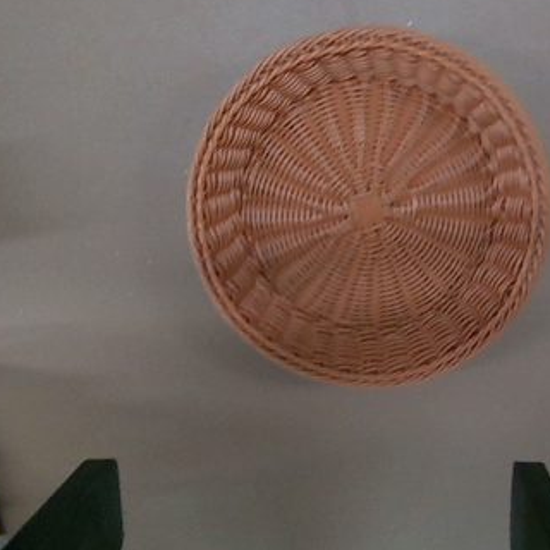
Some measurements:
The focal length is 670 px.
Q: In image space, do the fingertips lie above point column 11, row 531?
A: yes
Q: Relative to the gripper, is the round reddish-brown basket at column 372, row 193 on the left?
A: no
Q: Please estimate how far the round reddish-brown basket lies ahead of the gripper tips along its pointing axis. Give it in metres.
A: around 0.43 metres
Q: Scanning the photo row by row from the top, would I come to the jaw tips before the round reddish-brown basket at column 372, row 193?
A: no
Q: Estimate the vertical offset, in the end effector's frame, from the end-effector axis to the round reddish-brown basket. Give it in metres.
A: up: 0.04 metres
